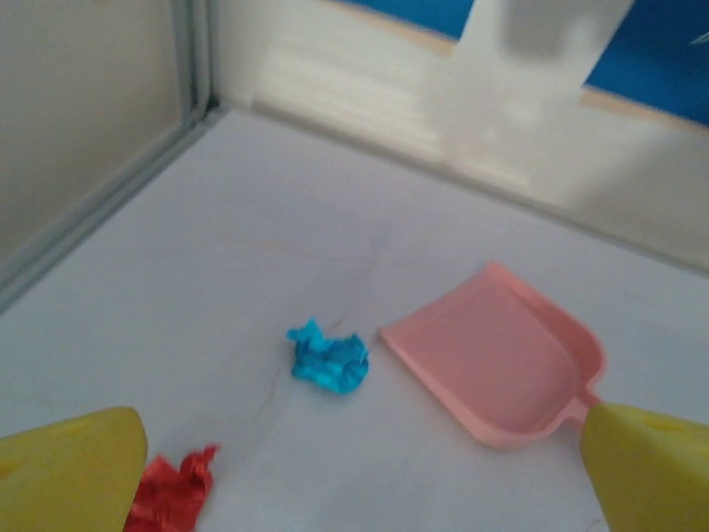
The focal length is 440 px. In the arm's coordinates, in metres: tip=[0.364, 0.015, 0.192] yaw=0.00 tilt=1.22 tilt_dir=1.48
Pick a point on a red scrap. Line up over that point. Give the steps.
Red scrap: pixel (173, 492)
Spot straight below the gripper: below the image
Error right in the image ≈ -0.058 m
Error up in the image ≈ 0.027 m
Image right, in the arm's axes = (cos(yaw), sin(yaw)) = (cos(0.00), sin(0.00)) = (1.000, 0.000)
Image up, in the arm's axes = (-sin(yaw), cos(yaw)) = (0.000, 1.000)
Move = error right * image right + error up * image up = -0.058 * (1.000, 0.000) + 0.027 * (0.000, 1.000) = (-0.058, 0.027) m
New position = tip + move = (0.364, 0.015) + (-0.058, 0.027) = (0.306, 0.042) m
Distance to move = sqrt((-0.058)^2 + 0.027^2) = 0.064 m
Lined up to begin with (within 0.02 m)? 0.064 >= 0.02, so no
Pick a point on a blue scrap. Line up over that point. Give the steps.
Blue scrap: pixel (329, 356)
Spot straight below the gripper: below the image
Error right in the image ≈ 0.018 m
Error up in the image ≈ 0.117 m
Image right, in the arm's axes = (cos(yaw), sin(yaw)) = (cos(0.00), sin(0.00)) = (1.000, 0.000)
Image up, in the arm's axes = (-sin(yaw), cos(yaw)) = (0.000, 1.000)
Move = error right * image right + error up * image up = 0.018 * (1.000, 0.000) + 0.117 * (0.000, 1.000) = (0.018, 0.117) m
New position = tip + move = (0.364, 0.015) + (0.018, 0.117) = (0.382, 0.132) m
Distance to move = sqrt(0.018^2 + 0.117^2) = 0.118 m
Lined up to begin with (within 0.02 m)? 0.118 >= 0.02, so no
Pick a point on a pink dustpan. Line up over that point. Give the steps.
Pink dustpan: pixel (489, 360)
Spot straight below the gripper: below the image
Error right in the image ≈ 0.142 m
Error up in the image ≈ 0.136 m
Image right, in the arm's axes = (cos(yaw), sin(yaw)) = (cos(0.00), sin(0.00)) = (1.000, 0.000)
Image up, in the arm's axes = (-sin(yaw), cos(yaw)) = (0.000, 1.000)
Move = error right * image right + error up * image up = 0.142 * (1.000, 0.000) + 0.136 * (0.000, 1.000) = (0.142, 0.136) m
New position = tip + move = (0.364, 0.015) + (0.142, 0.136) = (0.506, 0.151) m
Distance to move = sqrt(0.142^2 + 0.136^2) = 0.197 m
Lined up to begin with (within 0.02 m)? 0.197 >= 0.02, so no
